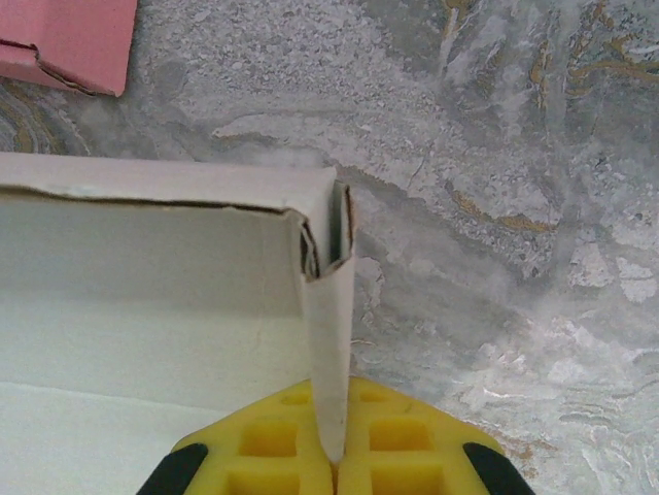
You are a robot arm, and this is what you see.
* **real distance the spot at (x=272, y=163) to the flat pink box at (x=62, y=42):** 0.068 m
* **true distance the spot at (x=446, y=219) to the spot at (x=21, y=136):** 0.151 m
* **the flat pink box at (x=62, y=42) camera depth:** 0.113 m
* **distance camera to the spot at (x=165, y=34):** 0.136 m
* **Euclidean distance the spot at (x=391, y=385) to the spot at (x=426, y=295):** 0.034 m
